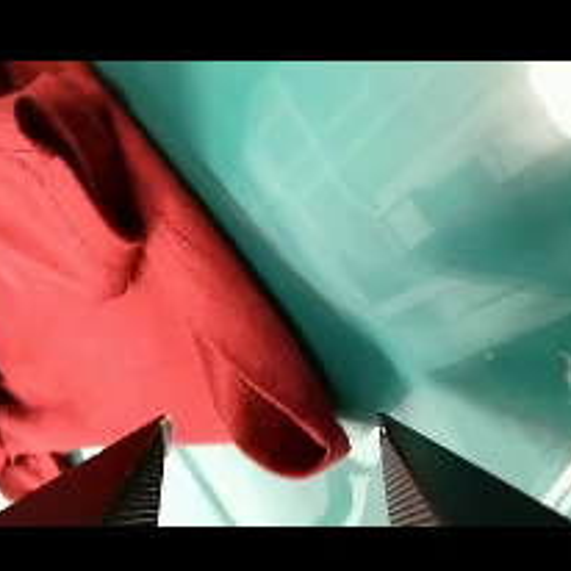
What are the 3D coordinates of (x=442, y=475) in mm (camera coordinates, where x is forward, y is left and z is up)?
(126, -31, -38)

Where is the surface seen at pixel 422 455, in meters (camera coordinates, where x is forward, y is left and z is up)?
(0.136, -0.029, -0.036)

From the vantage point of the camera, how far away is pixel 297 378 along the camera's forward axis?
0.197 metres

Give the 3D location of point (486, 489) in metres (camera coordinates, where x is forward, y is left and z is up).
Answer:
(0.119, -0.037, -0.038)

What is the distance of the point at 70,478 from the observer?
0.405ft

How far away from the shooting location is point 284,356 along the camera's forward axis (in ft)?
0.650

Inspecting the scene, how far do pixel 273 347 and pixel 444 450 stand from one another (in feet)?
0.241

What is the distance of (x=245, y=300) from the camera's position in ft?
0.659

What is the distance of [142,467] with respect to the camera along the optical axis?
136 mm

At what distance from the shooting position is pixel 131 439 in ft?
0.474

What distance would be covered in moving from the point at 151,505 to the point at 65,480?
29 mm

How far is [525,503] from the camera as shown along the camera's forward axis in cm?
11.4

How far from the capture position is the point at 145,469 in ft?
0.453

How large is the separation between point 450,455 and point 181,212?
11.3 cm

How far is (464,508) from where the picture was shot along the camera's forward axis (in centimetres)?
11.3
